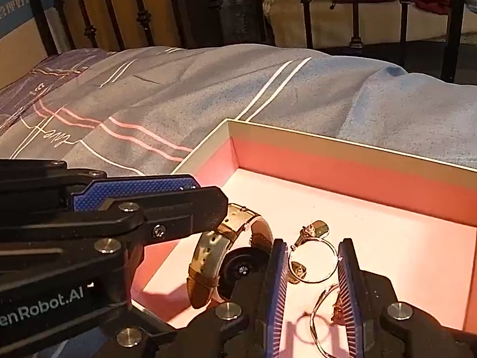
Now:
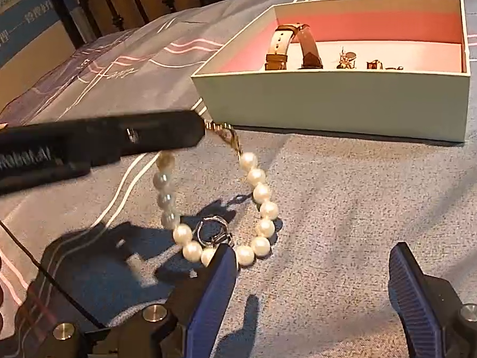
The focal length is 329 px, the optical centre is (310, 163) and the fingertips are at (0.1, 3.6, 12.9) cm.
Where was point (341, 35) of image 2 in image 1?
[314, 179]
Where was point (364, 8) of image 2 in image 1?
[354, 158]
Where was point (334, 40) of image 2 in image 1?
[304, 184]
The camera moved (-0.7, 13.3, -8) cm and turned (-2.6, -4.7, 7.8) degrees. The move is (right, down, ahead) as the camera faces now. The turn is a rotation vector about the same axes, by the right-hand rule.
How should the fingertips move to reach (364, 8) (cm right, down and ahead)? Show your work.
Match in image 1: (354, 158)
Lens distortion: too large to triangulate
Estimated depth ≈ 29.3 cm
Right of the camera ≈ 5.3 cm
Down from the camera ≈ -15.2 cm
Offset = (right, down, depth) - fingertips = (5.3, -15.2, 29.3) - (0.1, 3.6, 12.9) = (5.2, -18.8, 16.4) cm
Is that point where the fingertips would close? no
